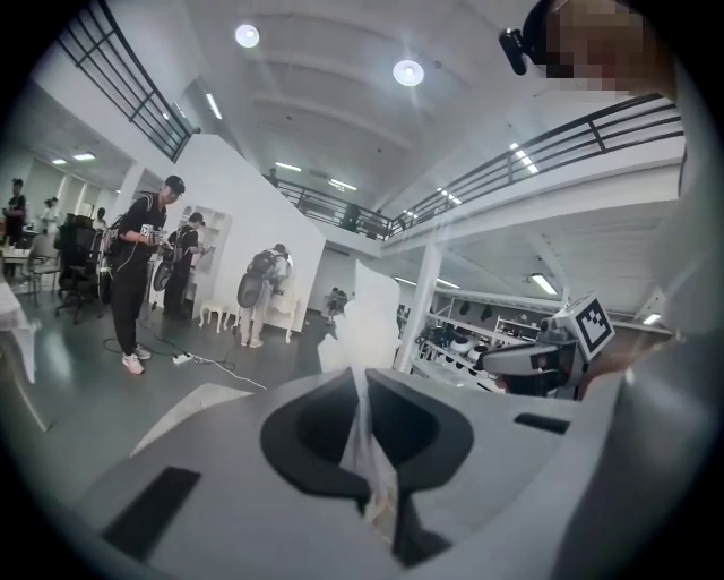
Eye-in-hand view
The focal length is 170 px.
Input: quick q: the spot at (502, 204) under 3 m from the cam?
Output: yes
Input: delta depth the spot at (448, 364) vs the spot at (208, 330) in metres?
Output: 0.60 m
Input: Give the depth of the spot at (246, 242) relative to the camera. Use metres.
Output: 2.74 m
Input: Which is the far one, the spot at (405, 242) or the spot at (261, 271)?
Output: the spot at (405, 242)
